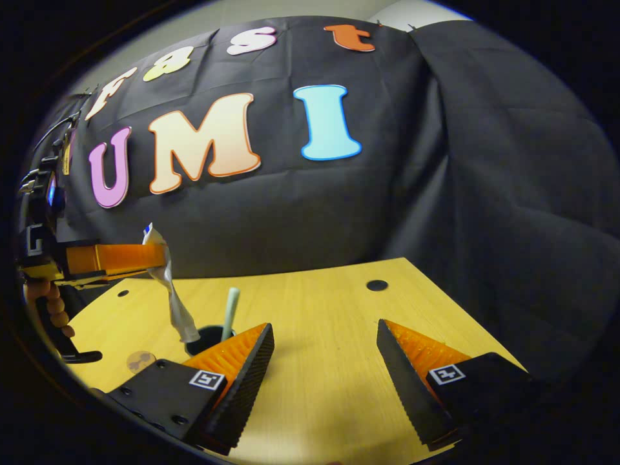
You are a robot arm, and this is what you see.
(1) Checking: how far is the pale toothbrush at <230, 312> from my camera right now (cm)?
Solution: 23.4 centimeters.
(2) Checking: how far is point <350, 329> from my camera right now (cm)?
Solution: 32.4 centimeters.
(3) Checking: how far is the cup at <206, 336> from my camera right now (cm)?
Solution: 23.5 centimeters.
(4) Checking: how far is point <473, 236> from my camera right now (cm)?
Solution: 55.0 centimeters.
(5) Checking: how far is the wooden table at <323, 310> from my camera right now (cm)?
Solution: 39.4 centimeters.
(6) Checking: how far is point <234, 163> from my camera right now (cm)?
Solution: 55.7 centimeters.
